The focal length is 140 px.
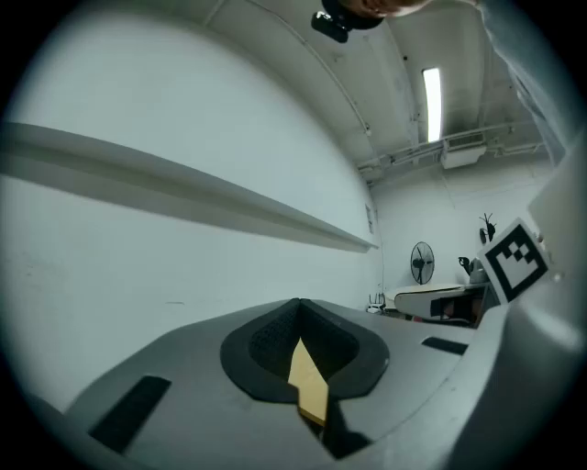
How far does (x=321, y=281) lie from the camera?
43.79 inches

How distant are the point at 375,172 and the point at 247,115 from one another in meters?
2.97

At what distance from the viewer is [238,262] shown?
628 mm

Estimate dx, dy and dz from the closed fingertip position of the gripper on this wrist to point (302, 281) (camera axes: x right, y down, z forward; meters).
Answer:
(0.045, 0.278, 0.830)

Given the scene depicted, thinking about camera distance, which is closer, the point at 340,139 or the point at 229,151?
the point at 229,151

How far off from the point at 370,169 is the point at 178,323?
3.37 m

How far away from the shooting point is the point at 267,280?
2.401ft

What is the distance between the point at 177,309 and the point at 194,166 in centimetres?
53.3

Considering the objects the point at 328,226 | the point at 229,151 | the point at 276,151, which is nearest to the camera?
the point at 229,151

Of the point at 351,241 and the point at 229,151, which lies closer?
the point at 229,151

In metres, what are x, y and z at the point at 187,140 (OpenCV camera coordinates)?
(-0.372, -0.325, 0.356)

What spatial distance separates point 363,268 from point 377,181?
230.4 centimetres

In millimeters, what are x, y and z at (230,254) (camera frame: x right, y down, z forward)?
(-298, 96, 608)

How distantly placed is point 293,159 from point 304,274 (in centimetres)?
80.0

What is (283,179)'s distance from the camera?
2.421 ft

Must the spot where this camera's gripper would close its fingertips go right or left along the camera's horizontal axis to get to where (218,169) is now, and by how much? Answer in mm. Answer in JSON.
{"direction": "left", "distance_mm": 291}

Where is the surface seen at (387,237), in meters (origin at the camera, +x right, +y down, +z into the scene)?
(1.916, 0.065, 2.547)

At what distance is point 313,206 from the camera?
91.9 centimetres

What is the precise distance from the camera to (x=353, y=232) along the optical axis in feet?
4.80

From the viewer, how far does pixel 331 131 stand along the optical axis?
1751 mm

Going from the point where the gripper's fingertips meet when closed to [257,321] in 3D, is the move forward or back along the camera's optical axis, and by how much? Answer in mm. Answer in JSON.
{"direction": "back", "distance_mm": 40}

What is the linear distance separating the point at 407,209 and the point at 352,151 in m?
1.65

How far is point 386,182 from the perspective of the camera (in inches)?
113.16

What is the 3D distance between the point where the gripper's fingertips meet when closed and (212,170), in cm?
52.9

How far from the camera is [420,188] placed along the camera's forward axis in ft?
7.50

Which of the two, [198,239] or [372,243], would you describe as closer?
[198,239]

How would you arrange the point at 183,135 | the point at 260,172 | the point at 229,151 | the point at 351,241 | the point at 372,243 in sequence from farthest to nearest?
the point at 372,243 > the point at 351,241 > the point at 260,172 > the point at 229,151 > the point at 183,135
